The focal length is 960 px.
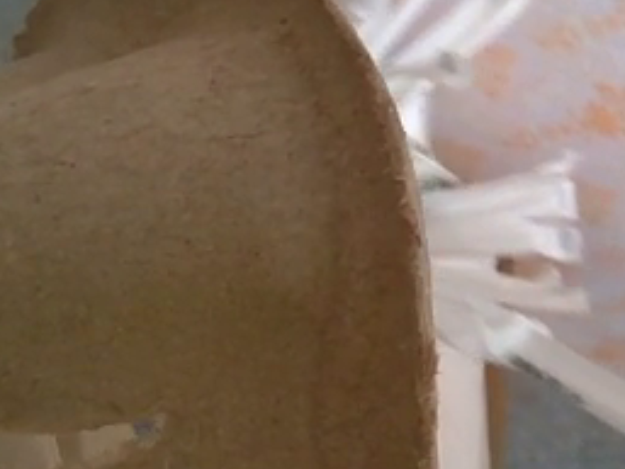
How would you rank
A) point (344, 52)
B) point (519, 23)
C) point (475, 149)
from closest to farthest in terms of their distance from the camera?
point (344, 52) → point (519, 23) → point (475, 149)

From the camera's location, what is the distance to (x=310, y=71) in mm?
108

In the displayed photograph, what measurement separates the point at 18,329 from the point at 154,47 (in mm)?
38

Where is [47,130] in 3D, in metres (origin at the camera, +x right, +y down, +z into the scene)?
(-0.031, -0.012, 0.115)

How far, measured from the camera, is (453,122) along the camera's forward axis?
0.591m

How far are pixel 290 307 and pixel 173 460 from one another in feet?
0.076

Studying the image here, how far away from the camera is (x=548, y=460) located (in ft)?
2.447

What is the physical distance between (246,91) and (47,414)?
0.047m

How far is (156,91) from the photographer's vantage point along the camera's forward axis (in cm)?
11.2

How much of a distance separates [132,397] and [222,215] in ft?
0.082

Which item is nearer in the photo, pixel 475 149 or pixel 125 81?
pixel 125 81

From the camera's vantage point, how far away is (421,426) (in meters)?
0.104

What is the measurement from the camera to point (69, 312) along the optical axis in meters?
0.118

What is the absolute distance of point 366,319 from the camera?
0.107 metres

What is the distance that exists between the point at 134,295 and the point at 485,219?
0.841ft

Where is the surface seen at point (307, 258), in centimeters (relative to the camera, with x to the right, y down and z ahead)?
(0.0, 0.3, 11.0)

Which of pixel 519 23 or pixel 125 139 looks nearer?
pixel 125 139

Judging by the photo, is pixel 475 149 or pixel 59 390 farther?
pixel 475 149

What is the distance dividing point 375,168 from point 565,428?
72.3 cm

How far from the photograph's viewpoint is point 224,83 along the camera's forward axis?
0.110 metres

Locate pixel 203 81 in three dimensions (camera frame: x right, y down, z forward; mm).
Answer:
(-12, -17, 110)

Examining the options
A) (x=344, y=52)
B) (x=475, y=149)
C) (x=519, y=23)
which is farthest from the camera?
(x=475, y=149)

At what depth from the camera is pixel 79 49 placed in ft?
0.410
